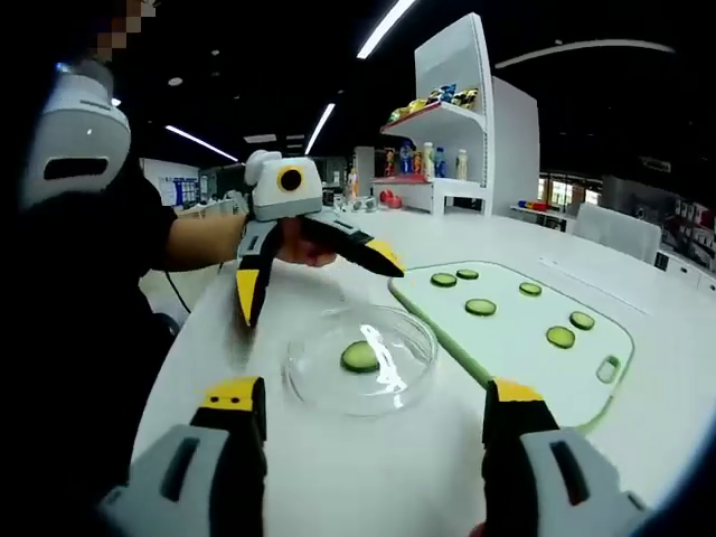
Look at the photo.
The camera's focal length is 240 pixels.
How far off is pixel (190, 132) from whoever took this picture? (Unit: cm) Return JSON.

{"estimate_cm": 355.4}

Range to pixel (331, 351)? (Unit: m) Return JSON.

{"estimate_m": 0.176}

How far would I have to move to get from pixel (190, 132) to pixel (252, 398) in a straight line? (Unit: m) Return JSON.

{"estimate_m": 6.340}

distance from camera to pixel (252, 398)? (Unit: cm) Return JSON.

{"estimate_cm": 7.7}

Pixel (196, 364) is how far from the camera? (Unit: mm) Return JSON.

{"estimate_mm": 143}

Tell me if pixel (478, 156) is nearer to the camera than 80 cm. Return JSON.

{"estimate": false}

